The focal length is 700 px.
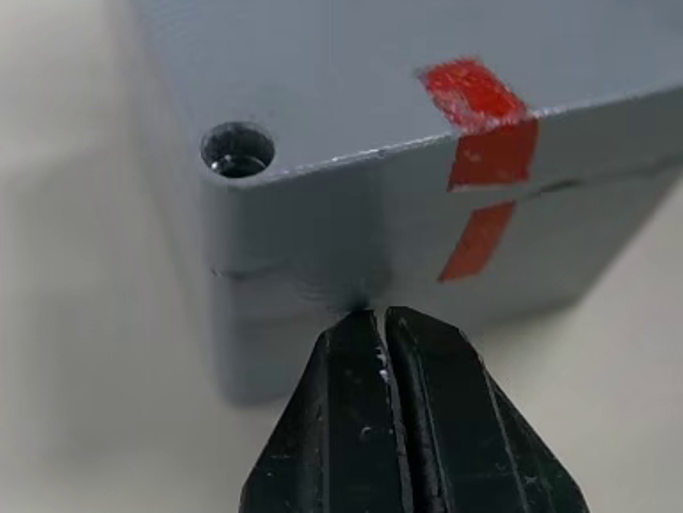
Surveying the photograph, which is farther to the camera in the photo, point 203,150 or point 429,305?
point 429,305

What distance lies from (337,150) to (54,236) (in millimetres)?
78

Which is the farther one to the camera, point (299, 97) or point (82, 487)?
point (82, 487)

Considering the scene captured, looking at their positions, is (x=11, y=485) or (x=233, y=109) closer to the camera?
(x=233, y=109)

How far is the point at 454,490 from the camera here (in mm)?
60

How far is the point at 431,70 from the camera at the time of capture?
0.082 m

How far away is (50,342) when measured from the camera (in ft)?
0.383

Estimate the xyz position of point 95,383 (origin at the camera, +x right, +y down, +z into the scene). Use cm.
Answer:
(-4.1, 2.1, 11.3)

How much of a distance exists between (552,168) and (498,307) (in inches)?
1.31

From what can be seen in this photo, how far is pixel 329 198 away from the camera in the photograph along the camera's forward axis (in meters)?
0.076

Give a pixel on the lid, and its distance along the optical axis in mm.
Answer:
[418, 11], 89 mm

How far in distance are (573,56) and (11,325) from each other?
0.098 m

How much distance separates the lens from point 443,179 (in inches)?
3.23

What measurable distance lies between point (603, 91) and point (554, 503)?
47mm

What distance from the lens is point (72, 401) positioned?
0.112m

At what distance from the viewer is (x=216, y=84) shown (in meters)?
0.075

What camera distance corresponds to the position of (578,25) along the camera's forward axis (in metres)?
0.089

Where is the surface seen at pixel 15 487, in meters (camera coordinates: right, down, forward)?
(-0.050, 0.035, 0.103)
